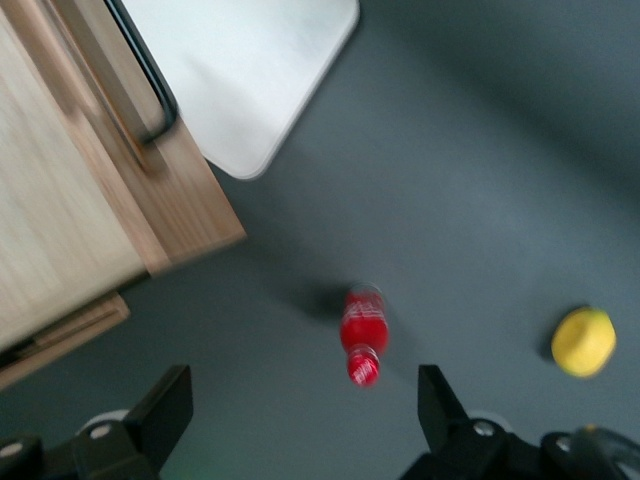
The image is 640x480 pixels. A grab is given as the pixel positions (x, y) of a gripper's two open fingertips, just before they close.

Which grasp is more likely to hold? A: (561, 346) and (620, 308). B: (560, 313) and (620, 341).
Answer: B

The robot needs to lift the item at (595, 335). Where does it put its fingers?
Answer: [[554, 319], [610, 358]]

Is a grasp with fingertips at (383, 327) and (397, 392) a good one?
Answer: No

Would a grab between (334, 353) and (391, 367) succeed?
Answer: Yes

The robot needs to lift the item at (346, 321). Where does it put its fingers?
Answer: [[333, 351], [392, 344]]

